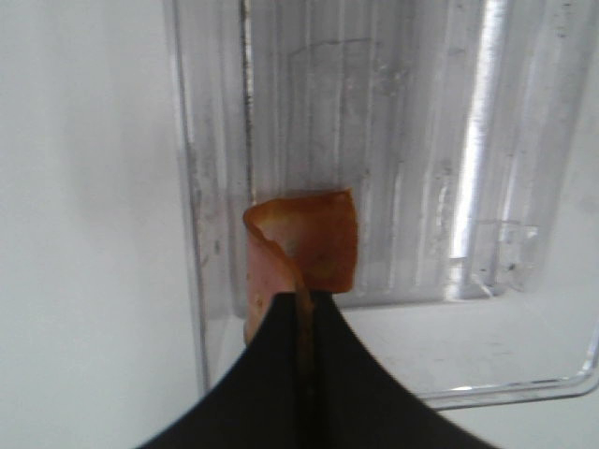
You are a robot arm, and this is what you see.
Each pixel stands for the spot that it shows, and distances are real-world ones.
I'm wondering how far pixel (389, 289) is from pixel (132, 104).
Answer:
About 4.8 inches
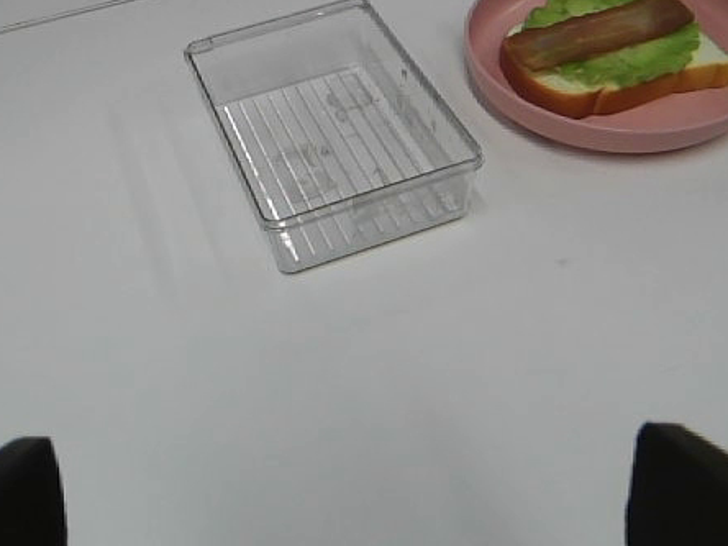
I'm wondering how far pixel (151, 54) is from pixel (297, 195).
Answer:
About 7.9 inches
